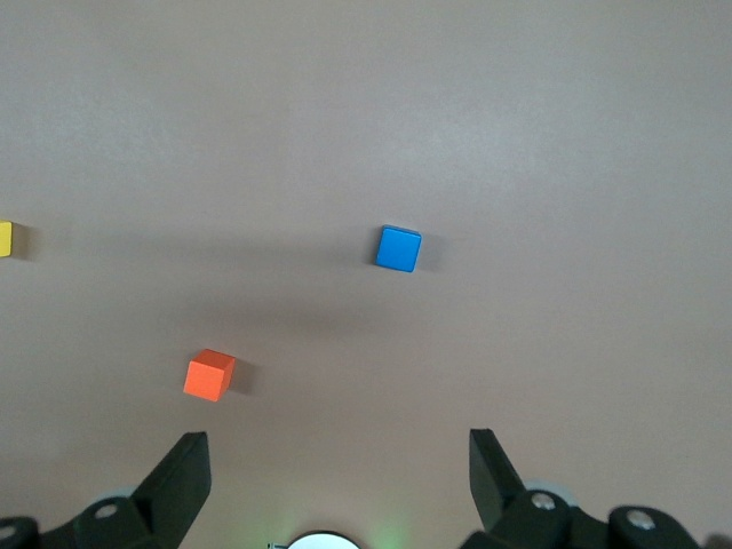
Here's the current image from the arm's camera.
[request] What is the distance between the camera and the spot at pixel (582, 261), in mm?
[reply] 602 millimeters
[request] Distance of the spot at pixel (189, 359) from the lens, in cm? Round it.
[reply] 66 centimeters
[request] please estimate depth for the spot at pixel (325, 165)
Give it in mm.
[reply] 594 millimeters
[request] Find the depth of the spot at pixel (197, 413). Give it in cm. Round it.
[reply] 67 centimeters
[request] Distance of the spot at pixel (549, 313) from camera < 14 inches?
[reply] No
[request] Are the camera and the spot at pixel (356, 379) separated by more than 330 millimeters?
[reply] Yes
